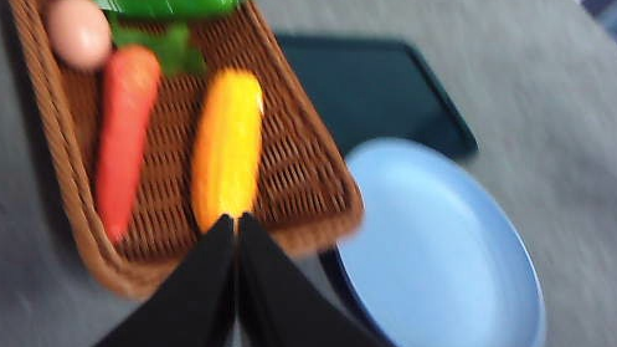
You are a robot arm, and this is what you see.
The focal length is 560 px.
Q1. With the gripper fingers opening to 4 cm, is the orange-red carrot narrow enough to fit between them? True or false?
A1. True.

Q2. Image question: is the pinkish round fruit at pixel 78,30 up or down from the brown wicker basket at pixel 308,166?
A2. Up.

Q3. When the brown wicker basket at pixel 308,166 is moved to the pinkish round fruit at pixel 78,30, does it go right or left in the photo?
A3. Left.

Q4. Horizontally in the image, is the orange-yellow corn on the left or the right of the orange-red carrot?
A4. Right.

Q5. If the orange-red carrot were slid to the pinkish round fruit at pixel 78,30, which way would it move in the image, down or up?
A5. Up.

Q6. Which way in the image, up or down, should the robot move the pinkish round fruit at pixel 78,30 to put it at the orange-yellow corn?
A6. Down.

